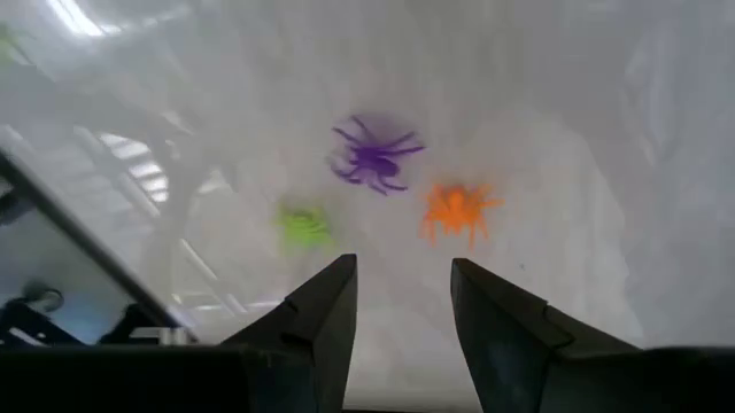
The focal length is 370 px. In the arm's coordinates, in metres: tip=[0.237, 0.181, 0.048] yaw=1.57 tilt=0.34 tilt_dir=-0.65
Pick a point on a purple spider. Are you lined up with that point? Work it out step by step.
Purple spider: at (373, 154)
Where the gripper would land: (427, 179)
Offset right in the picture ≈ -0.022 m
Offset up in the picture ≈ 0.009 m
Picture right, in the arm's axes = (cos(yaw), sin(yaw)) = (cos(1.57), sin(1.57)) = (0.001, 1.000)
Picture up, in the arm's axes = (-sin(yaw), cos(yaw)) = (-1.000, 0.001)
Move = offset right × picture right + offset up × picture up = -0.022 × (0.001, 1.000) + 0.009 × (-1.000, 0.001) = (-0.009, -0.022) m
Target = tip + move = (0.237, 0.181) + (-0.009, -0.022) = (0.228, 0.159) m
Length of the move = √((-0.009)² + (-0.022)²) = 0.024 m
Lined up (within 0.02 m)? 0.024 ≥ 0.02, so no
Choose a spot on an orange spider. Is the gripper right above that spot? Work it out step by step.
Orange spider: at (456, 209)
Where the gripper would land: (427, 179)
Offset right in the picture ≈ 0.013 m
Offset up in the picture ≈ -0.014 m
Picture right, in the arm's axes = (cos(yaw), sin(yaw)) = (cos(1.57), sin(1.57)) = (0.001, 1.000)
Picture up, in the arm's axes = (-sin(yaw), cos(yaw)) = (-1.000, 0.001)
Move = offset right × picture right + offset up × picture up = 0.013 × (0.001, 1.000) + (-0.014) × (-1.000, 0.001) = (0.014, 0.013) m
Target = tip + move = (0.237, 0.181) + (0.014, 0.013) = (0.251, 0.194) m
Length of the move = √(0.014² + 0.013²) = 0.019 m
Lined up (within 0.02 m)? 0.019 < 0.02, so yes
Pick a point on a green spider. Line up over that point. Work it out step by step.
Green spider: at (301, 224)
Where the gripper would land: (427, 179)
Offset right in the picture ≈ -0.057 m
Offset up in the picture ≈ -0.033 m
Picture right, in the arm's axes = (cos(yaw), sin(yaw)) = (cos(1.57), sin(1.57)) = (0.001, 1.000)
Picture up, in the arm's axes = (-sin(yaw), cos(yaw)) = (-1.000, 0.001)
Move = offset right × picture right + offset up × picture up = -0.057 × (0.001, 1.000) + (-0.033) × (-1.000, 0.001) = (0.033, -0.057) m
Target = tip + move = (0.237, 0.181) + (0.033, -0.057) = (0.270, 0.124) m
Length of the move = √(0.033² + (-0.057)²) = 0.066 m
Lined up before moving (within 0.02 m)? 0.066 ≥ 0.02, so no
